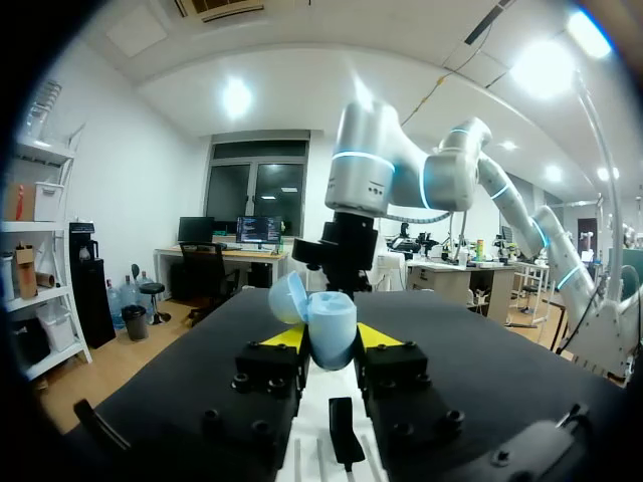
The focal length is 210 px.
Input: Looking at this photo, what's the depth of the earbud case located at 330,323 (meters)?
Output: About 0.110 m.
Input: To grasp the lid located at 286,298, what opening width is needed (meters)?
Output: About 0.024 m, judging by the image.
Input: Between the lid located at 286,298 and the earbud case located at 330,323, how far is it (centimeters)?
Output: I'd say 2.8 cm.
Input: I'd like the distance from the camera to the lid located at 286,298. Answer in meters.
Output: Around 0.116 m.
